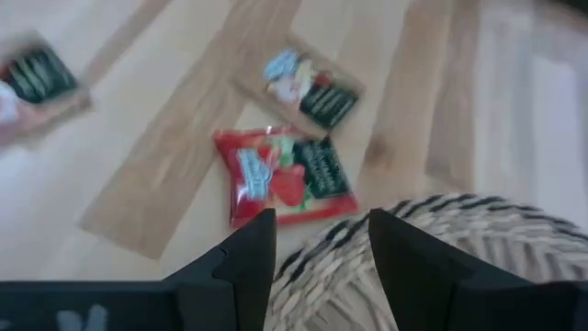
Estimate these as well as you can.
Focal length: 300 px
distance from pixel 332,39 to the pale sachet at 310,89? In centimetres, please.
About 5.9 cm.
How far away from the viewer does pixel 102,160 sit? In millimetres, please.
About 167 mm.
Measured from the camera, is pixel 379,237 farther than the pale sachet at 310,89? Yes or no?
No.
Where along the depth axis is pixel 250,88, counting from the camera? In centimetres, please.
About 20.7 cm.
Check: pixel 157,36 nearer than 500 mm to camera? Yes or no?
Yes.
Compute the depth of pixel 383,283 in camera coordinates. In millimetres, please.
About 93 mm.
